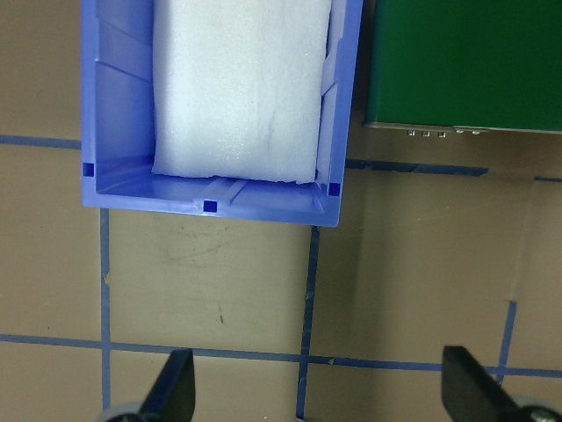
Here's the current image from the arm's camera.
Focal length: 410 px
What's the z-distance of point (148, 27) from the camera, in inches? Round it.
15 inches
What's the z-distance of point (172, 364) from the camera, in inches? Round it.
5 inches
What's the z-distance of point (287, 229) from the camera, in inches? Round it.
18 inches
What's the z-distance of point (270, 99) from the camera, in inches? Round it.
16 inches
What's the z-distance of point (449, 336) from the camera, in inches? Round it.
19 inches
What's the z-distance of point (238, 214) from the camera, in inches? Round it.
12 inches
